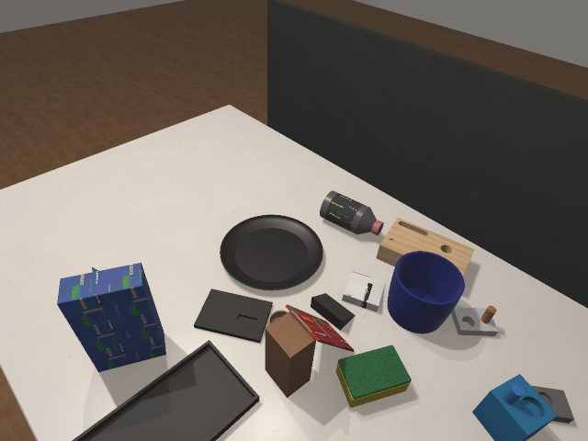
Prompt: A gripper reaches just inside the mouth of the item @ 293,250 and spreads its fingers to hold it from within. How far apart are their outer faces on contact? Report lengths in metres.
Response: about 0.198 metres

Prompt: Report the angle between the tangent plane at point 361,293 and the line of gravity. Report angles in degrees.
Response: about 76°

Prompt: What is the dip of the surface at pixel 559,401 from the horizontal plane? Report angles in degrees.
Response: about 0°

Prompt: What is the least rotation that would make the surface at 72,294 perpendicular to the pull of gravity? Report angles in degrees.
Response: about 0°

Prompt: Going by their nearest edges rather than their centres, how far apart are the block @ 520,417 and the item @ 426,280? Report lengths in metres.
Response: about 0.123 metres

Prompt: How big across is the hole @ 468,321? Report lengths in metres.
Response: about 0.021 metres

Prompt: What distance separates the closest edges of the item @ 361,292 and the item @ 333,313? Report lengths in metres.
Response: about 0.008 metres

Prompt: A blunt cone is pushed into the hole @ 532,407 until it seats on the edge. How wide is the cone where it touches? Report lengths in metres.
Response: about 0.028 metres

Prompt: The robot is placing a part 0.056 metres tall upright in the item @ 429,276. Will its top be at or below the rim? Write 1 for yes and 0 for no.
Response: 1

